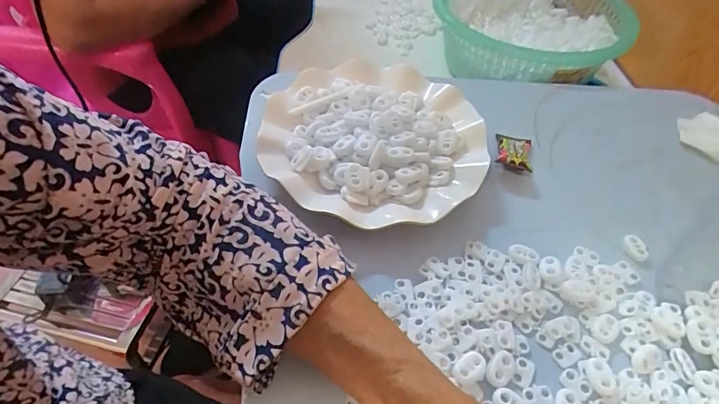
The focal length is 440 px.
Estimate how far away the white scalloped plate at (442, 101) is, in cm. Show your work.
Endpoints: (256, 143), (486, 143)
Physical size ≈ 19.5 cm
Size in the image = 486 - 256 = 230 px
Distance = focal length · physical size / size in the image = 440 · 19.5 / 230 = 37.3 cm
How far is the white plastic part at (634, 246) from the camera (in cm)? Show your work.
Endpoints: (625, 235), (645, 260)
Physical size ≈ 2.4 cm
Size in the image = √((645 - 625)² + (260 - 235)²) = 32 px
Distance = focal length · physical size / size in the image = 440 · 2.4 / 32 = 33.0 cm
